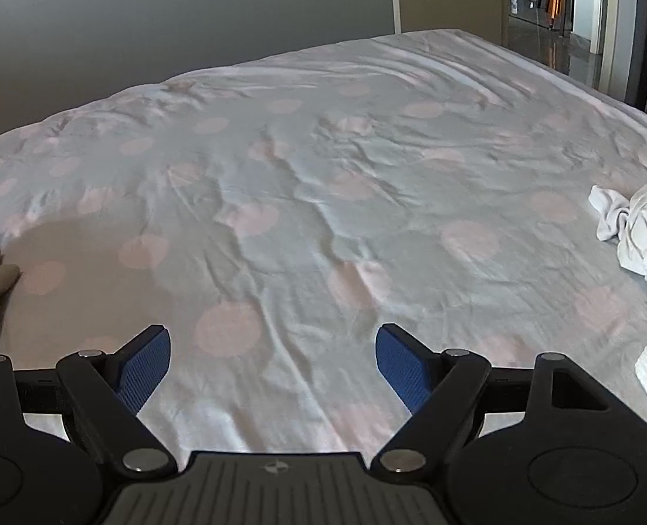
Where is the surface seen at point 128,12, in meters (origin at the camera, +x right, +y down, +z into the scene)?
(-0.789, -1.034, 1.471)

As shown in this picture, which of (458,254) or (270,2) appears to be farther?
(270,2)

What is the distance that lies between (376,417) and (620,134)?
0.73 m

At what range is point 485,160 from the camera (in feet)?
2.09

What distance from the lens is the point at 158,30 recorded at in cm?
156.3

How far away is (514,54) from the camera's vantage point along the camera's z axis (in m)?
1.03

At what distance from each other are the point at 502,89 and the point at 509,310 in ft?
2.01

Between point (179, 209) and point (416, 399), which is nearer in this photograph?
point (416, 399)

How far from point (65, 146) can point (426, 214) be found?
2.558 ft

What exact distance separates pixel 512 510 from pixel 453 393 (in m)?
0.04

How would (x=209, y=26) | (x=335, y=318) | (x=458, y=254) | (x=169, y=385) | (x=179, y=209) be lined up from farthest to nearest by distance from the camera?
1. (x=209, y=26)
2. (x=179, y=209)
3. (x=458, y=254)
4. (x=335, y=318)
5. (x=169, y=385)

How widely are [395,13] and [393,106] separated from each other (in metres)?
1.28

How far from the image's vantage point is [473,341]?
0.41m

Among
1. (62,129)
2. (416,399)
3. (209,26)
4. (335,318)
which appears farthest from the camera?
(209,26)

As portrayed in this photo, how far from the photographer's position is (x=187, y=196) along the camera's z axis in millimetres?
632

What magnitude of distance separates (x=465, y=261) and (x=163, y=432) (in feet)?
1.22

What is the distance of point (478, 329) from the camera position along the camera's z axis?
424 mm

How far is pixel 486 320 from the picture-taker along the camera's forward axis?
0.43m

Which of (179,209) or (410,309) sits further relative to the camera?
(179,209)

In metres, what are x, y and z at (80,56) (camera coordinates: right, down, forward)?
(-1.017, -0.869, 1.502)

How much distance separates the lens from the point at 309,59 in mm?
1071

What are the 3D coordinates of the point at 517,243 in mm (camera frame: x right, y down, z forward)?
(240, -20, 506)

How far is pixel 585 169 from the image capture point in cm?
60.9
